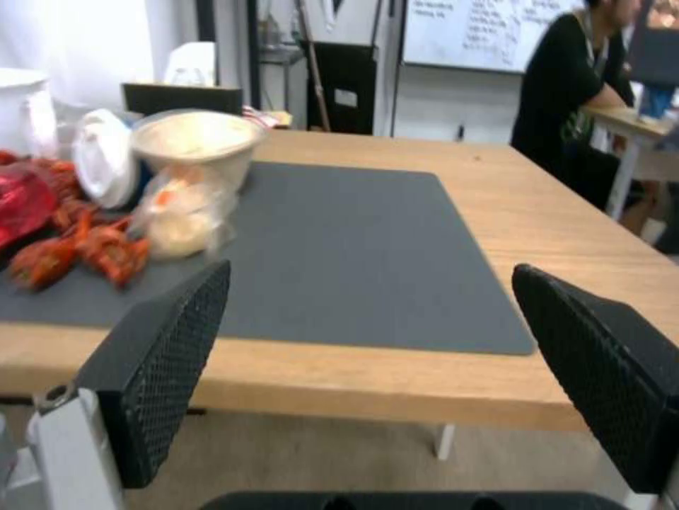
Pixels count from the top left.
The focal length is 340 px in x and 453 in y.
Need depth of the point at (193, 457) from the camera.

1015 mm

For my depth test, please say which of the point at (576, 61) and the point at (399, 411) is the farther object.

the point at (576, 61)

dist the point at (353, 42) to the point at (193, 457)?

2332 mm

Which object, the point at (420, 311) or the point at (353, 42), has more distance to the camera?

the point at (353, 42)

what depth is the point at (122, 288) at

299 mm

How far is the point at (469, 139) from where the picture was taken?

2867 mm

